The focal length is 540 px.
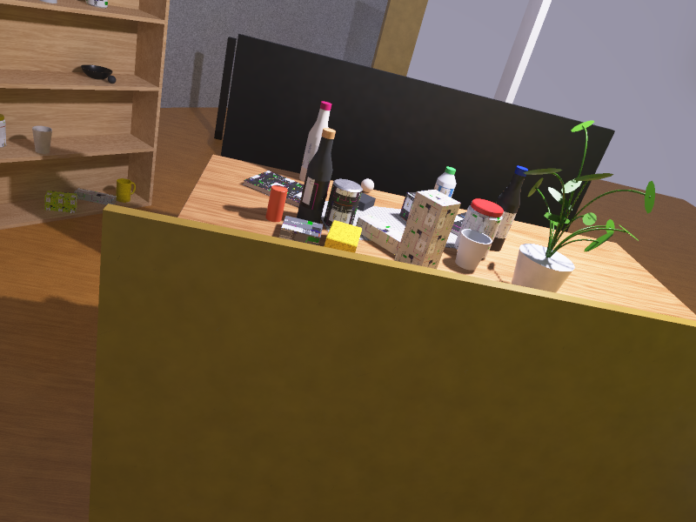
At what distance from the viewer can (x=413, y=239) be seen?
1.168 m

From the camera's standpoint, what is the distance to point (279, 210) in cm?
128.2

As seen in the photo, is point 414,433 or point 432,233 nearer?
point 414,433

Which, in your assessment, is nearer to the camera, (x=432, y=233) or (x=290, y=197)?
(x=432, y=233)

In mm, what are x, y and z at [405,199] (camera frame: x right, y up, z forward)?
(161, 170, 1505)

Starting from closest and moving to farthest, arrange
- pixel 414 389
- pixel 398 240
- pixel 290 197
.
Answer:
pixel 414 389
pixel 398 240
pixel 290 197

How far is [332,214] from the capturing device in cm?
132.4

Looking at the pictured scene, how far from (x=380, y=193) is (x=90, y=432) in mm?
1094

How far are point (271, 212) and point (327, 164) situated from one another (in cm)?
17.5

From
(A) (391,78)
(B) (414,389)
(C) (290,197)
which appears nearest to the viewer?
(B) (414,389)

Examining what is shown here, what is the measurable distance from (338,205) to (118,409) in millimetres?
681

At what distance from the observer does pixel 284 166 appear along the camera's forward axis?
1.962m

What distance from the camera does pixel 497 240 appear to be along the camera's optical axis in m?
1.465

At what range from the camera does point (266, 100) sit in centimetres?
184.9

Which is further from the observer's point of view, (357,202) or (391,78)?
(391,78)

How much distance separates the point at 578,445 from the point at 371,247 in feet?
2.016

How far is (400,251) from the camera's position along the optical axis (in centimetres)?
119.9

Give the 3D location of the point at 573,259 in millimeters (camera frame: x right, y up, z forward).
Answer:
(656, 4, 1575)

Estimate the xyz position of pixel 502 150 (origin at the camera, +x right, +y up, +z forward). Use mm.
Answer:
(563, 401, 1977)

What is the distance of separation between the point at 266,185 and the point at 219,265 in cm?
75.2

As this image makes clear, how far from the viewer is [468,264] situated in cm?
131.9

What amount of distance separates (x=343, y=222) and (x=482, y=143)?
0.869m

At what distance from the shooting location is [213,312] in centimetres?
76.4
